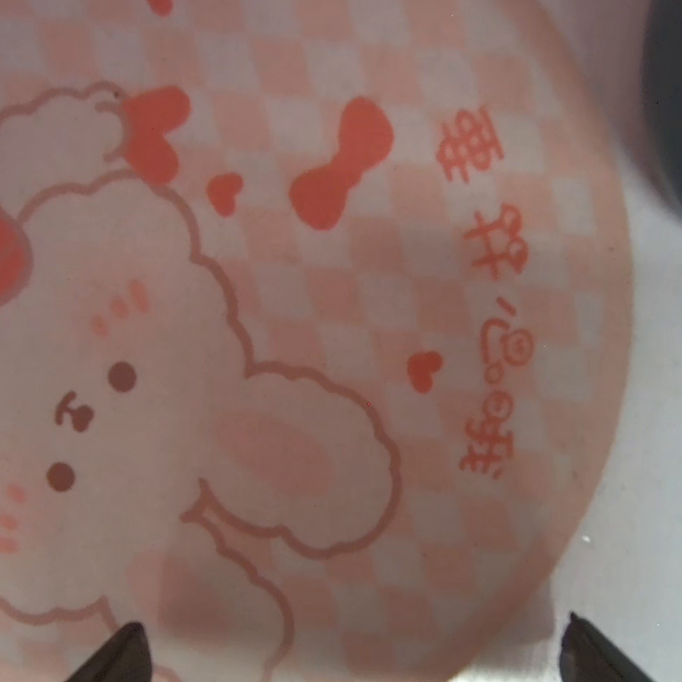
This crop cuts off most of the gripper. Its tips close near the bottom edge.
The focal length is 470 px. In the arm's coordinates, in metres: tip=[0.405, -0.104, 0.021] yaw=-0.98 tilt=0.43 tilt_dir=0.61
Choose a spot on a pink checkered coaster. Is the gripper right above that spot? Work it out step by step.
Pink checkered coaster: pixel (205, 365)
Where the gripper would land: (349, 630)
Gap right in the image: about -0.030 m
Gap up in the image: about 0.054 m
Image right, in the arm's axes = (cos(yaw), sin(yaw)) = (cos(-0.98), sin(-0.98)) = (0.557, -0.830)
Image up, in the arm's axes = (-sin(yaw), cos(yaw)) = (0.830, 0.557)
Move = gap right * image right + gap up * image up = -0.030 * (0.557, -0.830) + 0.054 * (0.830, 0.557) = (0.028, 0.055) m
Target = tip + move = (0.405, -0.104) + (0.028, 0.055) = (0.433, -0.049) m
Distance to move = sqrt(0.028^2 + 0.055^2) = 0.062 m
Lined up (within 0.02 m)? 0.062 >= 0.02, so no
